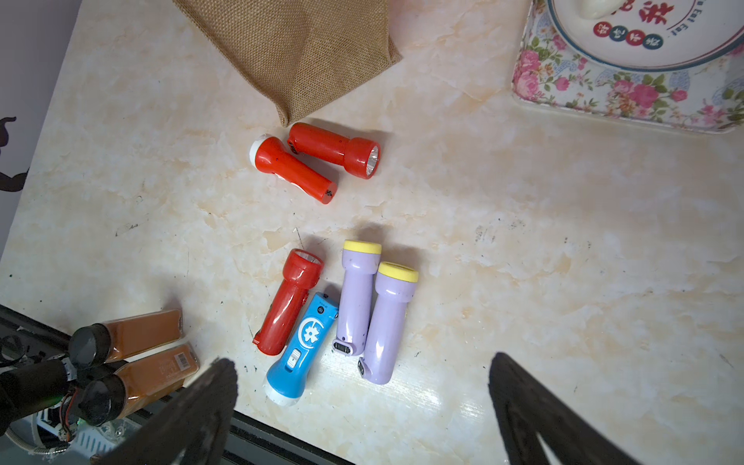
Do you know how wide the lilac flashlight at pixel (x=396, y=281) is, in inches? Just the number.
1.4

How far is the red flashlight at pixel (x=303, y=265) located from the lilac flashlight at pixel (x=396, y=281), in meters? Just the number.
0.110

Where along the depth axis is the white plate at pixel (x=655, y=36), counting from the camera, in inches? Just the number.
11.3

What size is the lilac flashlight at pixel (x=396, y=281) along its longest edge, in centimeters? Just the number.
12.2

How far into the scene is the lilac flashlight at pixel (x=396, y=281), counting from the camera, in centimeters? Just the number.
28.1

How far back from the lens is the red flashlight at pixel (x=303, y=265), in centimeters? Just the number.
30.7

